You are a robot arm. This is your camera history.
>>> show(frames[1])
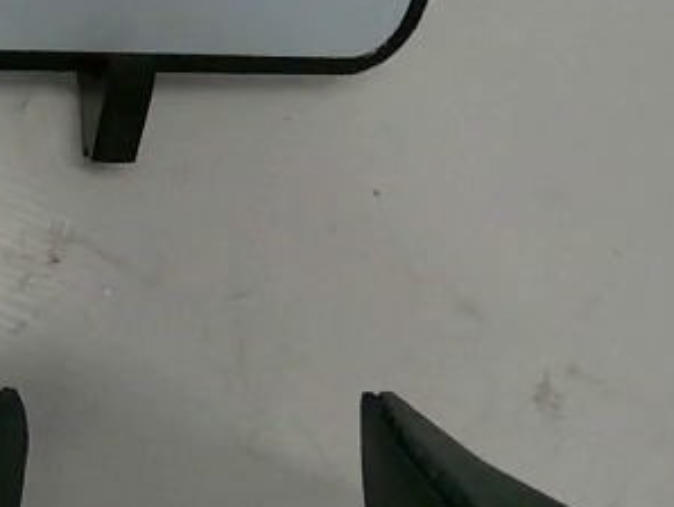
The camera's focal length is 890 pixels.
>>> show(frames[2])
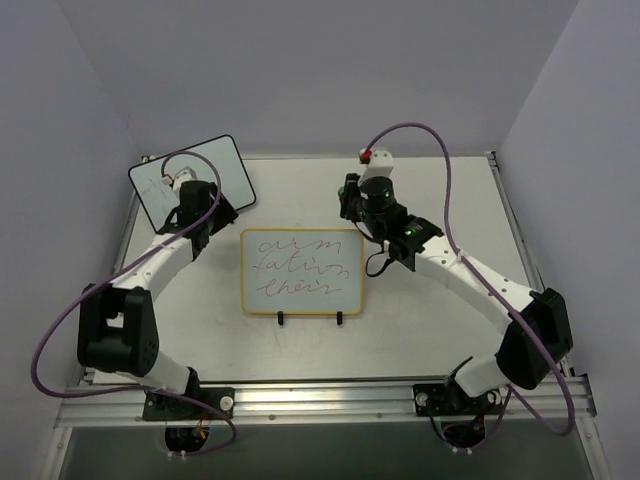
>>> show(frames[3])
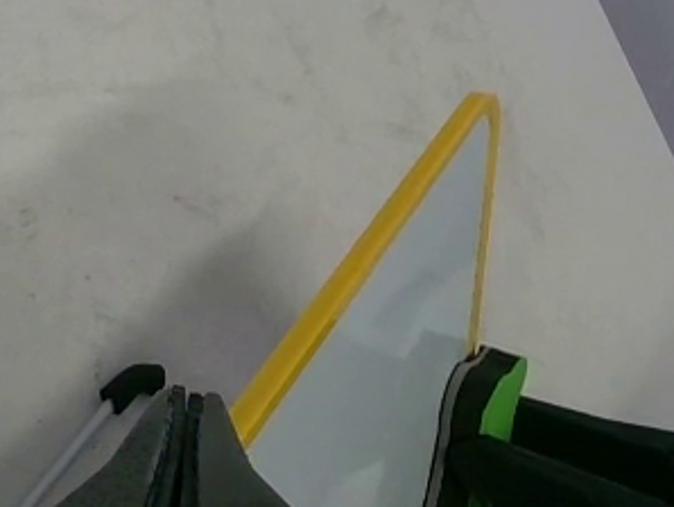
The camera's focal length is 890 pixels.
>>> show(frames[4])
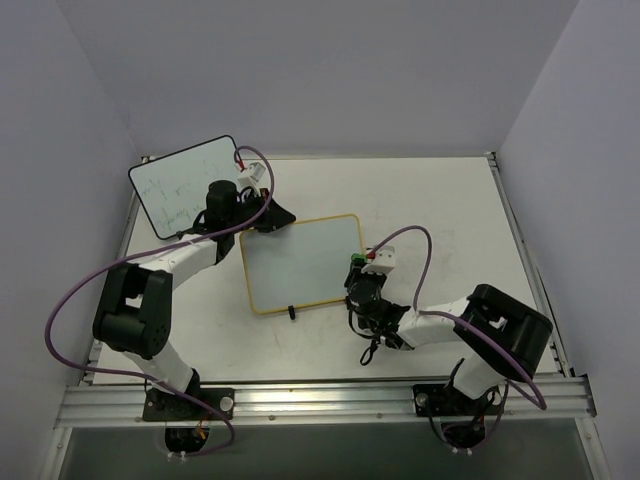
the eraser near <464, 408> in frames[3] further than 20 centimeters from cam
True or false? true
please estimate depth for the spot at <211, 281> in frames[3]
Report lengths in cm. 35.6 centimeters
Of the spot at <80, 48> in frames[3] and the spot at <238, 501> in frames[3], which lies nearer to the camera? the spot at <238, 501> in frames[3]
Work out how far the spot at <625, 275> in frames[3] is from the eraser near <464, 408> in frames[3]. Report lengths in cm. 34.8 centimeters
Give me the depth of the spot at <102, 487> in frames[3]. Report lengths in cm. 9.5 centimeters
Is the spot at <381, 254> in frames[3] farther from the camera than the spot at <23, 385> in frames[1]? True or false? false
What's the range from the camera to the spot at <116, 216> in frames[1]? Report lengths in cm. 25.9 centimeters
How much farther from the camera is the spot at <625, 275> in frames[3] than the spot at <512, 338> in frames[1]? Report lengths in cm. 28.2 centimeters
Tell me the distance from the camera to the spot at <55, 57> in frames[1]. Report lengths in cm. 22.7 centimeters
